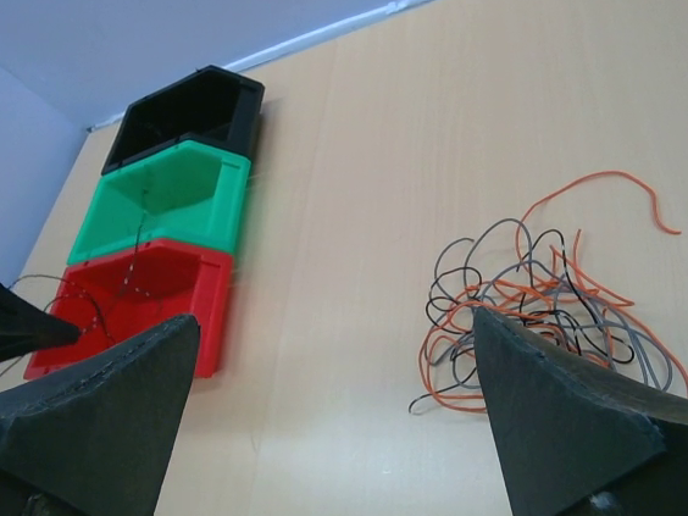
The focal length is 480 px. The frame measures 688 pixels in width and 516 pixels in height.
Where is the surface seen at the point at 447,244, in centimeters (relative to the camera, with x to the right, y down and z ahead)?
(8.2, -1.1, 38.4)

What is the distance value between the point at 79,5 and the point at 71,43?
0.078 meters

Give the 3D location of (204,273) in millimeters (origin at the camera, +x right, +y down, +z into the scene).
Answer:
(-128, 15, 446)

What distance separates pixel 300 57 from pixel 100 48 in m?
0.326

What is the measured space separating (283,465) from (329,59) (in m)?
0.465

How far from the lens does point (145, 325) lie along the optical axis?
1.702 feet

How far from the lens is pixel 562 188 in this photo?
0.359 meters

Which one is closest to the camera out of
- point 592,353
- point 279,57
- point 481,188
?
point 592,353

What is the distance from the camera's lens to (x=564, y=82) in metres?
0.404

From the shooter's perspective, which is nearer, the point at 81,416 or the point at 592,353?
the point at 81,416

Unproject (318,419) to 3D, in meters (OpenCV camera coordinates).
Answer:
(-0.019, 0.122, 0.365)

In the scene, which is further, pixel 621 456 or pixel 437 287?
pixel 437 287

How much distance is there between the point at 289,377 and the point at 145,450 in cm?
29.0

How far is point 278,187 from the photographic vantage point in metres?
0.522

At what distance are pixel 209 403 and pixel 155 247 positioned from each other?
150 mm

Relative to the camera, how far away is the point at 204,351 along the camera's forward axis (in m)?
0.415

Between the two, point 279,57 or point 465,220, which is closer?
point 465,220

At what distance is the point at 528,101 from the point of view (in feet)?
1.355

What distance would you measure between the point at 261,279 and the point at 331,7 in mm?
378

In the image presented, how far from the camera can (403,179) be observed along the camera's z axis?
0.440 m

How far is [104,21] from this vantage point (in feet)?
2.230

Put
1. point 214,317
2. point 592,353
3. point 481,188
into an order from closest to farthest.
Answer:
point 592,353 → point 481,188 → point 214,317

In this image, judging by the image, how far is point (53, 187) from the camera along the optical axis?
0.831 metres
